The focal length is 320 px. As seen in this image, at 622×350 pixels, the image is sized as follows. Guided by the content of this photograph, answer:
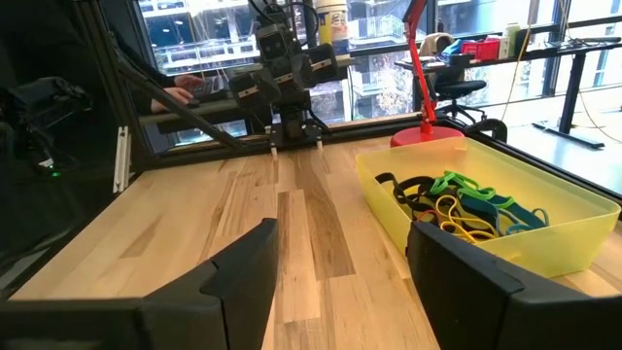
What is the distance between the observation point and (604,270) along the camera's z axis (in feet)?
0.992

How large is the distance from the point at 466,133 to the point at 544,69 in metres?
3.741

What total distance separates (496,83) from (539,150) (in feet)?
3.537

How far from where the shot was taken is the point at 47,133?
2.236 feet

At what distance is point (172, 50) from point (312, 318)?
3.426 meters

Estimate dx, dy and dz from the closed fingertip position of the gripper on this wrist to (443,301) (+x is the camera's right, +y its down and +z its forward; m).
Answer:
(0.022, 0.013, -0.029)

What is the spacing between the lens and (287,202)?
0.505 meters

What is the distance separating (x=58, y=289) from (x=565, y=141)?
3533 millimetres

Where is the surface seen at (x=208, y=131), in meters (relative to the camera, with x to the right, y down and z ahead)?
(-0.249, -0.106, 0.719)

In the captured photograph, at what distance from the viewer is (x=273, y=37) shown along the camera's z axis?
0.536 m

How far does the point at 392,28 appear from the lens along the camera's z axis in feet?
10.441

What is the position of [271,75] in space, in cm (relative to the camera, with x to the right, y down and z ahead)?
(-7.9, -17.7, 54.3)

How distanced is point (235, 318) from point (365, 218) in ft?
1.257

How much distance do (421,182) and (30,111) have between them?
2.497 feet

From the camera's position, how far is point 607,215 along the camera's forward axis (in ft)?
0.893

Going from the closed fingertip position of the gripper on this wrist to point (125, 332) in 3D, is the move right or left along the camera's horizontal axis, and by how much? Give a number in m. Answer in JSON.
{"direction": "left", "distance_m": 0.032}

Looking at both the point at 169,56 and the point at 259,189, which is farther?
the point at 169,56

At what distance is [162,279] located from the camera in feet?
1.198

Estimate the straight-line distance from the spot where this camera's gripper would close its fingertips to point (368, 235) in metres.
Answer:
0.299

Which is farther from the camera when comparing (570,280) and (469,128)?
(469,128)

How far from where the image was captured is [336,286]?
1.068 feet

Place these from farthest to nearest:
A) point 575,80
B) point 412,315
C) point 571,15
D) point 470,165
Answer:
point 571,15 → point 575,80 → point 470,165 → point 412,315

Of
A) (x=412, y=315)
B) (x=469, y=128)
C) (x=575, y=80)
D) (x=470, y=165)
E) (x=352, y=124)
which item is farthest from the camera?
(x=575, y=80)

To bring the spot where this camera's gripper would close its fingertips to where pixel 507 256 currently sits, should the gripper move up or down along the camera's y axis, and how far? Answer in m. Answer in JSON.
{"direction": "down", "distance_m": 0.049}

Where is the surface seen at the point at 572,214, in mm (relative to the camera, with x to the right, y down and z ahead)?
(274, 39, 336)

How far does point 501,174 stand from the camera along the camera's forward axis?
459 mm
